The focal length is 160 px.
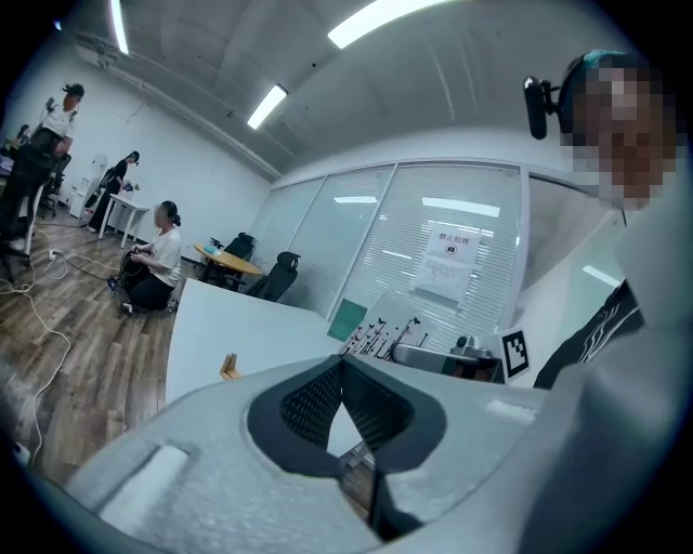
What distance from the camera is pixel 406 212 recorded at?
4.073ft

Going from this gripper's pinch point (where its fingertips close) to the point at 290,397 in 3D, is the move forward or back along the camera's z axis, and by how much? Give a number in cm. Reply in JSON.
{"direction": "back", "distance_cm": 5.1}

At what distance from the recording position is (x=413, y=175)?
1.314m

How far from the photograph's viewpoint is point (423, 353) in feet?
0.556

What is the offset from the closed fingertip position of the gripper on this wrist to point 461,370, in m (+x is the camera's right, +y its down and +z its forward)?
(0.132, 0.062, 0.044)

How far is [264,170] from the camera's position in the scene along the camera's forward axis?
3730 mm

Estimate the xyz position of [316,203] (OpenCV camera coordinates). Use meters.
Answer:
(-0.381, -0.953, 2.100)

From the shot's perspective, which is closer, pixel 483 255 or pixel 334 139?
pixel 483 255

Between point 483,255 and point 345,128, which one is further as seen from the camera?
point 345,128

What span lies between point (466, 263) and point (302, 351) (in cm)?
103.1

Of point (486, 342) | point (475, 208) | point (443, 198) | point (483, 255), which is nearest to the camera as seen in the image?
point (486, 342)

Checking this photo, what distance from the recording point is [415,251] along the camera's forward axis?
1.104 metres

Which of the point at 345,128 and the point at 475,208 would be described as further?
the point at 345,128

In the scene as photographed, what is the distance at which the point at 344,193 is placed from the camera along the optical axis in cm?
181.7

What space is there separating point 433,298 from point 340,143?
2.910 m

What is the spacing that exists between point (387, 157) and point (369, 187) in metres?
0.480

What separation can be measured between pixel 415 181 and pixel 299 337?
1524 millimetres

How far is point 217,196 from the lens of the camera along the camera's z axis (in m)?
3.136

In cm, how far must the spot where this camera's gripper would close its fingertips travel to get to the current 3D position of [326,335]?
95.7

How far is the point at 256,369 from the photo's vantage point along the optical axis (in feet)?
1.370

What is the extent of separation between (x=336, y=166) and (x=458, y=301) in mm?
2355

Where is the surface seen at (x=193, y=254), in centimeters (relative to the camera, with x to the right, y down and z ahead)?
(-366.9, -46.9, 311.3)

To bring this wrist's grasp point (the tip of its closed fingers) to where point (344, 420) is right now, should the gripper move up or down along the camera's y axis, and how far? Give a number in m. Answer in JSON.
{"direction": "down", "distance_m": 0.339}

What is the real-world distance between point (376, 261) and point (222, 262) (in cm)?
173.3

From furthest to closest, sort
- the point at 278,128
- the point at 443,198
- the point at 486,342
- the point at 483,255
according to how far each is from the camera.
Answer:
the point at 278,128 → the point at 443,198 → the point at 483,255 → the point at 486,342

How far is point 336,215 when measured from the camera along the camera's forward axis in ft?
5.775

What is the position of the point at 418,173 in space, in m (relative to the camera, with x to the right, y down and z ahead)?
(0.674, -0.924, 1.289)
